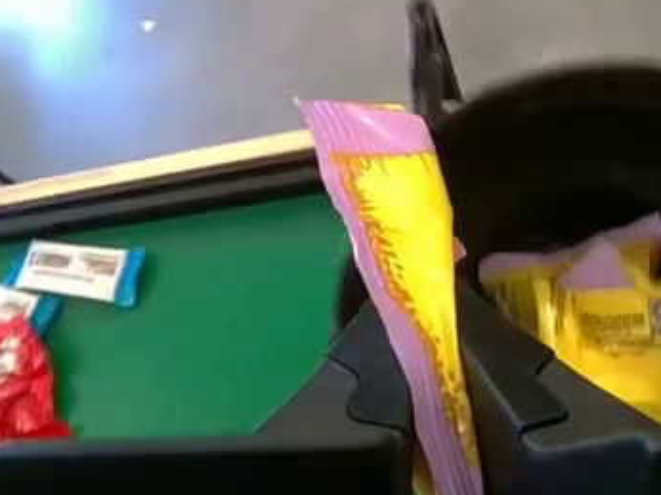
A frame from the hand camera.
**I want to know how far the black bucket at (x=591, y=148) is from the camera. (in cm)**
23.0 centimeters.

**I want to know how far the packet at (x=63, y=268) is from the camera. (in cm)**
36.0 centimeters.

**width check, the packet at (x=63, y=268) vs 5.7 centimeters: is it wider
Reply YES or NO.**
NO.

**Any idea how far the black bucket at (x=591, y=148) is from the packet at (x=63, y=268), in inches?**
11.7 inches.

